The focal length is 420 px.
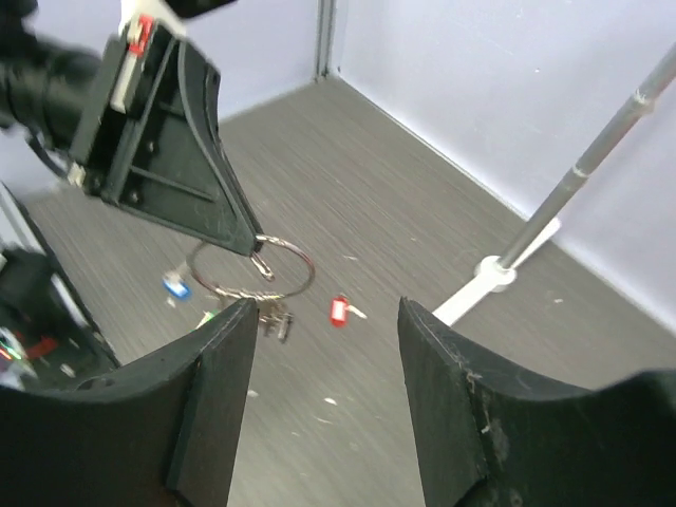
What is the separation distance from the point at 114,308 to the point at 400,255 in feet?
1.50

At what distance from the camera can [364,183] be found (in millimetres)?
803

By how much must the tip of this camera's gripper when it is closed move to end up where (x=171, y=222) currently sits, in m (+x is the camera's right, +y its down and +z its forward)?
(-0.089, -0.038, 0.085)

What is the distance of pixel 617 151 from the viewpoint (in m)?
0.63

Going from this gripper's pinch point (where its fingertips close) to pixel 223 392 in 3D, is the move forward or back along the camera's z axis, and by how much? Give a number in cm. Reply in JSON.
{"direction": "back", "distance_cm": 4.6}

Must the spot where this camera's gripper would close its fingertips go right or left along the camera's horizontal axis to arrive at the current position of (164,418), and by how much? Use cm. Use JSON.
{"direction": "left", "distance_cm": 2.6}

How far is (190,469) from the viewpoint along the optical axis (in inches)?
3.17

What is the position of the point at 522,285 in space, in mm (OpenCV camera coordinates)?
(323, 47, 703)

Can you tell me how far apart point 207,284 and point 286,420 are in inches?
9.45

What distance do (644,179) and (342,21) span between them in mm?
682

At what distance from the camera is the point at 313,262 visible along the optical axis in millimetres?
688

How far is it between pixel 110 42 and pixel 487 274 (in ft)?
2.00

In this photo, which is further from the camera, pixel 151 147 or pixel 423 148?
pixel 423 148

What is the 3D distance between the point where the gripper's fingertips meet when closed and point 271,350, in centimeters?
46.8

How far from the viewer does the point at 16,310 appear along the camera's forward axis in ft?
1.55

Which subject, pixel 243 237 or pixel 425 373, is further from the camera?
pixel 243 237

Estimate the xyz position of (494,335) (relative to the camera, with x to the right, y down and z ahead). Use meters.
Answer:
(0.253, 0.120, 0.645)

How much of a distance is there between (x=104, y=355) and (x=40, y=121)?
425 millimetres

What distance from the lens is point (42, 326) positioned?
0.54 meters

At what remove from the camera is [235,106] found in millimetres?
899

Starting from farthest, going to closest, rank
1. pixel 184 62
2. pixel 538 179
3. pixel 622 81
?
pixel 538 179
pixel 622 81
pixel 184 62

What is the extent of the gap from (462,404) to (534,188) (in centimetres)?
79.5

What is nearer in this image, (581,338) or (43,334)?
(43,334)

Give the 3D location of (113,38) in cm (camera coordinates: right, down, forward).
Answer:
(-11.1, -11.1, 20.7)

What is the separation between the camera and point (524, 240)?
60.3 cm

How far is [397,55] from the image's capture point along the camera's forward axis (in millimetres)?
857

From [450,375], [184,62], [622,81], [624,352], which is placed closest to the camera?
[450,375]
